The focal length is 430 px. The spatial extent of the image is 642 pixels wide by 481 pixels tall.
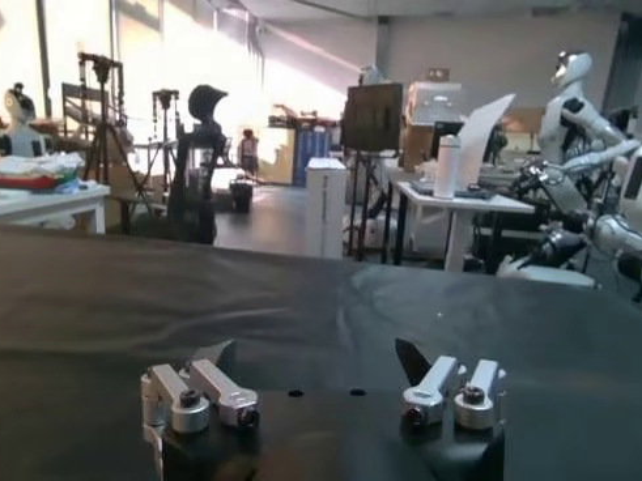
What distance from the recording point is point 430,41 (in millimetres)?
6481

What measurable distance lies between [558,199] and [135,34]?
590.3 centimetres

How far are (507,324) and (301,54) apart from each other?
6596mm

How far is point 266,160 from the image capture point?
674.9 centimetres

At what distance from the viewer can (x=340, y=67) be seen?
6477 millimetres

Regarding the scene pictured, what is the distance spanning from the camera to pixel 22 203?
3.215 ft

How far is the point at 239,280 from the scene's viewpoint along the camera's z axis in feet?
1.764

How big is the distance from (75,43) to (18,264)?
221.51 inches

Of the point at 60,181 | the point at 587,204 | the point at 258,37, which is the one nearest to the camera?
the point at 60,181

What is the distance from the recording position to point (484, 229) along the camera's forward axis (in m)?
3.681

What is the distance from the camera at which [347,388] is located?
0.327 m

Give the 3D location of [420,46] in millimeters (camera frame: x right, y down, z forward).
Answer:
(1458, -2864, 6483)

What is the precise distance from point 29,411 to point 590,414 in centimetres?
38.9

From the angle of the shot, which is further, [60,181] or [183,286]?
[60,181]

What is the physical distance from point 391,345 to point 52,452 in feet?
0.905

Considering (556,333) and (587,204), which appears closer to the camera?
(556,333)

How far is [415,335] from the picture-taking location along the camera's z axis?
1.401 feet

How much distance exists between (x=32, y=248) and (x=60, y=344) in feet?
1.075

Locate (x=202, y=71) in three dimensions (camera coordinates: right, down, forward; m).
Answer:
(-1.787, -2.530, 6.377)

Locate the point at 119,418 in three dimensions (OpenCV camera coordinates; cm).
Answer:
(-13.1, 11.6, 27.0)

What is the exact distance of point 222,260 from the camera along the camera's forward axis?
2.002ft

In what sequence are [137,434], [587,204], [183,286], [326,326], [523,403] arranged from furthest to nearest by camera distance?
[587,204], [183,286], [326,326], [523,403], [137,434]

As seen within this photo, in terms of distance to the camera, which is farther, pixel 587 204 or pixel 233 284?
pixel 587 204
